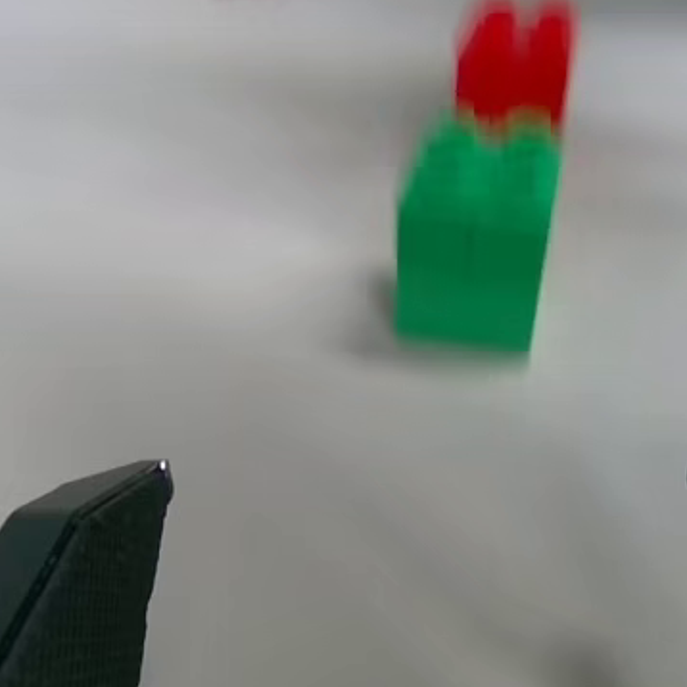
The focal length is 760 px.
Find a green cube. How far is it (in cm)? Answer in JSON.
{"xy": [474, 235], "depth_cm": 15.5}
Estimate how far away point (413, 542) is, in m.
0.13
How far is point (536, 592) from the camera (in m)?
0.12
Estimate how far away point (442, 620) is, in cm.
12.1
